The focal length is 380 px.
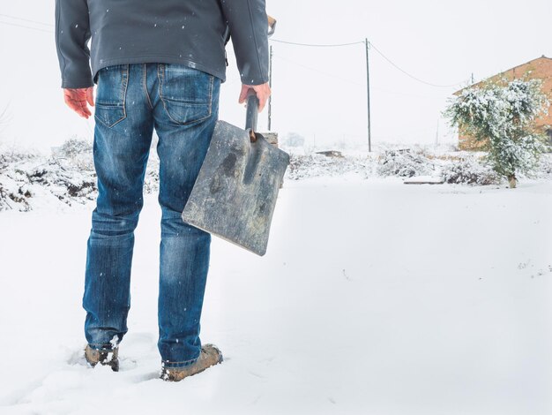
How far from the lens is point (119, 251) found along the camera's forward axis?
4.46 ft

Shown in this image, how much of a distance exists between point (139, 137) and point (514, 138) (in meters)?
9.24

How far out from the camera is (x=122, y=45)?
4.04ft

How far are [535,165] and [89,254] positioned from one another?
9410 mm

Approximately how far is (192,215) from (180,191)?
0.16 meters

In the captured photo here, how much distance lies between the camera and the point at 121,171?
4.28 feet

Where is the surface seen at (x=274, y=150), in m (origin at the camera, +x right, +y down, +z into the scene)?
(0.00, -0.20, 1.36)

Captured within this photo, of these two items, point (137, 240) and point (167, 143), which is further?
point (137, 240)

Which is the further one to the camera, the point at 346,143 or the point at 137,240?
the point at 346,143

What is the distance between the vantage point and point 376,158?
16.7 meters

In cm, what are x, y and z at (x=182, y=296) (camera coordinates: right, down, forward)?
(-32, 30, 131)

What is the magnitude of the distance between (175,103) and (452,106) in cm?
891

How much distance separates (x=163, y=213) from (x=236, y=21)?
27.4 inches

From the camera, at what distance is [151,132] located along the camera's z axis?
135cm

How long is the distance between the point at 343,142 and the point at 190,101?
40.3 metres

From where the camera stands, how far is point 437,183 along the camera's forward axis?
1037 centimetres

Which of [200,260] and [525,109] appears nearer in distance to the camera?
[200,260]

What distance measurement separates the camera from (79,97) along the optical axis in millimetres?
1552

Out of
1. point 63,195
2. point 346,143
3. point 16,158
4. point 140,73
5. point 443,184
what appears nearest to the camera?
point 140,73

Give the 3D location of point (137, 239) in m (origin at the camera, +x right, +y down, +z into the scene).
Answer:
(-1.39, 0.32, 3.83)

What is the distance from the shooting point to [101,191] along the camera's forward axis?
1.35m

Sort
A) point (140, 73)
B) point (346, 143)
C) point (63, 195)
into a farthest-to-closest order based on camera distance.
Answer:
point (346, 143) → point (63, 195) → point (140, 73)

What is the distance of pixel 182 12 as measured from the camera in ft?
4.06
